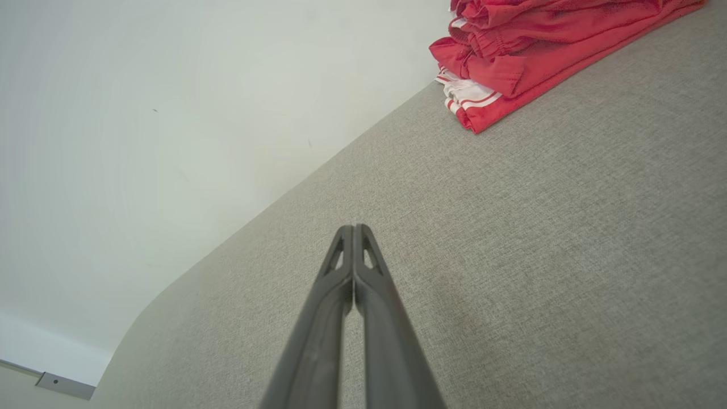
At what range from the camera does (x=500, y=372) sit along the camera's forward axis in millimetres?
139

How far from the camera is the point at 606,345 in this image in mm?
121

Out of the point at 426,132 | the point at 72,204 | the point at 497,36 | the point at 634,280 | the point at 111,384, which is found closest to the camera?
the point at 634,280

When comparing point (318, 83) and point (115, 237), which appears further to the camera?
point (115, 237)

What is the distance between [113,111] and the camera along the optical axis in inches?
21.43

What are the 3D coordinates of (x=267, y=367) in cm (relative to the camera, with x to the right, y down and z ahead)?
(-8.1, 11.9, 23.2)

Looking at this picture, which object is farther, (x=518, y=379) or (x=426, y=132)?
(x=426, y=132)

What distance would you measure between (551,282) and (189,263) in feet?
2.872

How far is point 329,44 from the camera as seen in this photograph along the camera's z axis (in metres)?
0.512

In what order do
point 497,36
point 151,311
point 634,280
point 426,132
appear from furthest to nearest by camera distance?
point 151,311 > point 426,132 > point 497,36 > point 634,280

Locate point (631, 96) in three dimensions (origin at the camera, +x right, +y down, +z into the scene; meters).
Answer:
(0.186, -0.090, 0.184)

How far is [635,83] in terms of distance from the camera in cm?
18.8

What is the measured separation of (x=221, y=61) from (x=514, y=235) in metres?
0.588

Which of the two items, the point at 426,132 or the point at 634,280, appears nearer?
the point at 634,280

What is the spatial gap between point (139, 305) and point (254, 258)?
79.1 cm

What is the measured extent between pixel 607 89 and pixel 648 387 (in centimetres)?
20.3

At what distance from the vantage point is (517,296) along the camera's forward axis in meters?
0.154

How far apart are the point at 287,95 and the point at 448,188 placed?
0.459 m

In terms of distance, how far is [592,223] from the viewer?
0.499 feet

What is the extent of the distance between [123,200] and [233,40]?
1.550ft

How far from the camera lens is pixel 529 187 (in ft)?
0.619

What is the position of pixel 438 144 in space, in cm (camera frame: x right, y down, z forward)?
(7.5, -8.2, 27.8)

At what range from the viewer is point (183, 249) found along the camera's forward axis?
0.756 m
